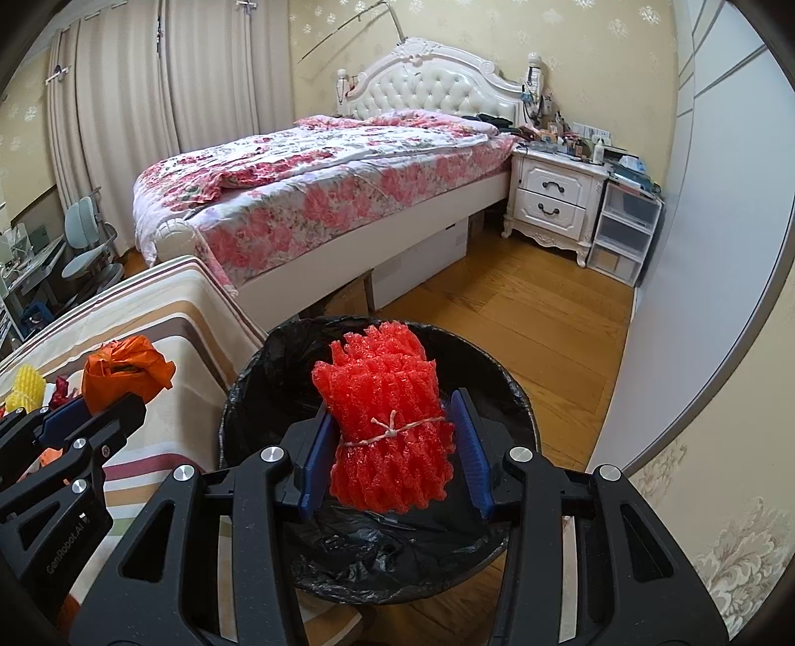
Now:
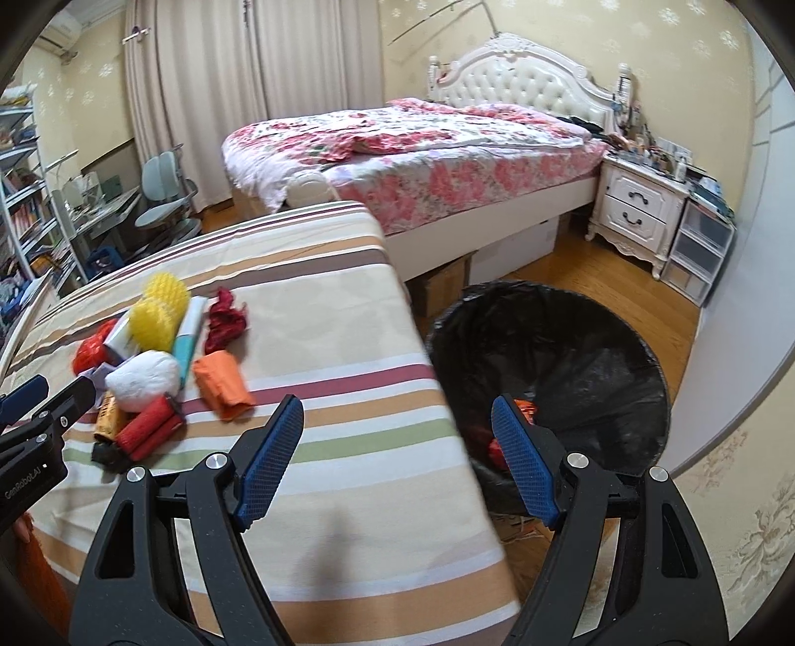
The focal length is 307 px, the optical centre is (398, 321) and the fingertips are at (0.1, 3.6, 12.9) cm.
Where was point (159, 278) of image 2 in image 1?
[22, 370]
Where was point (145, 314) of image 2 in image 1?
[12, 407]
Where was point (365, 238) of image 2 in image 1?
[175, 304]
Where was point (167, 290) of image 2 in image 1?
[27, 382]
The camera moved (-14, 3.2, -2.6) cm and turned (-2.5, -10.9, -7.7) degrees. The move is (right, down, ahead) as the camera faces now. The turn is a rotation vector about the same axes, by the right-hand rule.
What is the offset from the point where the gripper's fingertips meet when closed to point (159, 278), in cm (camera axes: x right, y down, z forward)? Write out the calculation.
Match in image 1: (22, 370)
Lens distortion: too large to triangulate
Estimated depth ≈ 20.7 cm
Right of the camera ≈ -21.0 cm
Down from the camera ≈ -3.8 cm
From the fingertips = (right, down, depth) − fingertips = (-21.0, -3.8, 20.7) − (0.1, 3.6, 12.9) = (-21.1, -7.4, 7.8) cm
If I closed now, would that point be between the fingertips? no
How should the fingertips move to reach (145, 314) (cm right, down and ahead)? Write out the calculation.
Match in image 1: (12, 407)
Lens distortion: too large to triangulate
Estimated depth ≈ 17.5 cm
Right of the camera ≈ -19.4 cm
Down from the camera ≈ -0.5 cm
From the fingertips = (right, down, depth) − fingertips = (-19.4, -0.5, 17.5) − (0.1, 3.6, 12.9) = (-19.5, -4.1, 4.6) cm
If I closed now, would that point be between the fingertips? no
